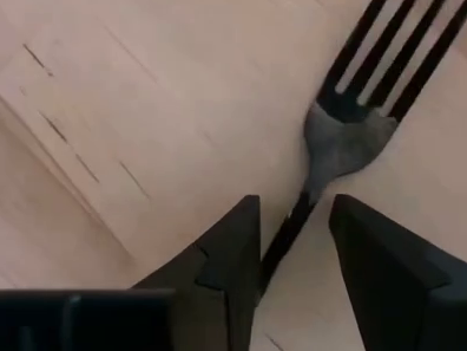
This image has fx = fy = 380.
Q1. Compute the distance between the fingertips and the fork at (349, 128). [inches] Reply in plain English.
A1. Distance is 1 inch.

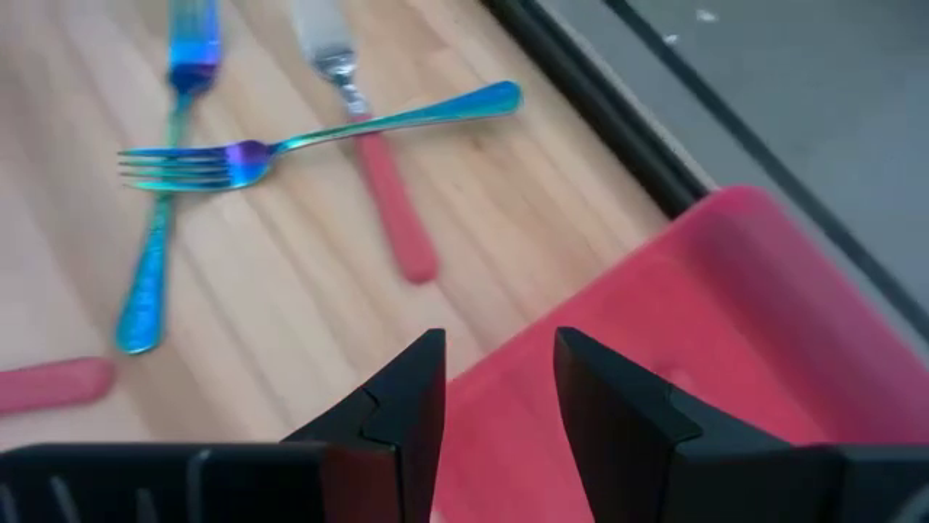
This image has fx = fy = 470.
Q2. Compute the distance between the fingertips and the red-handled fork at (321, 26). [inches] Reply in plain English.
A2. Distance is 10 inches.

